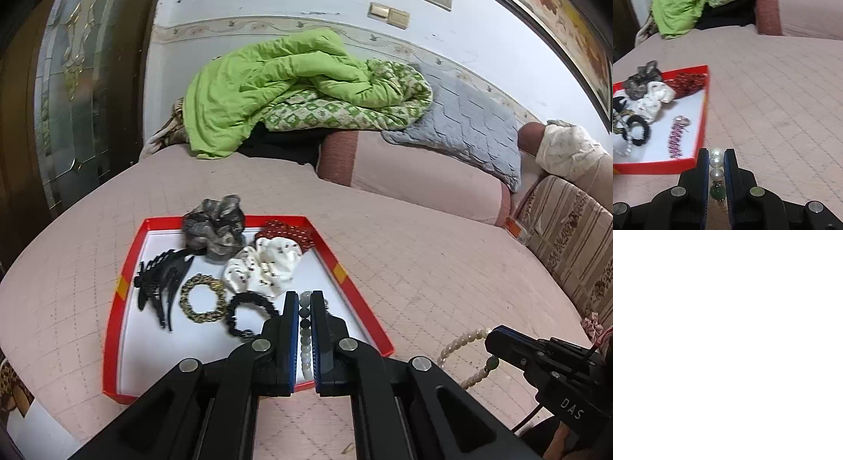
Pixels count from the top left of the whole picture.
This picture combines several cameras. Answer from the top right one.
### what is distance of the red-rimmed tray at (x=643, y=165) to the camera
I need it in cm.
Roughly 22.6cm

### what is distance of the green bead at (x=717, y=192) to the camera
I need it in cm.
Roughly 12.0cm

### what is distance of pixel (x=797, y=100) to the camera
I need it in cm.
Roughly 32.7cm

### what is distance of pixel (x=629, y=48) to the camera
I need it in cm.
Roughly 109.8cm

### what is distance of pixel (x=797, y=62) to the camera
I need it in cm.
Roughly 43.4cm

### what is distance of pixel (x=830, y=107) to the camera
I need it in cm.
Roughly 30.0cm

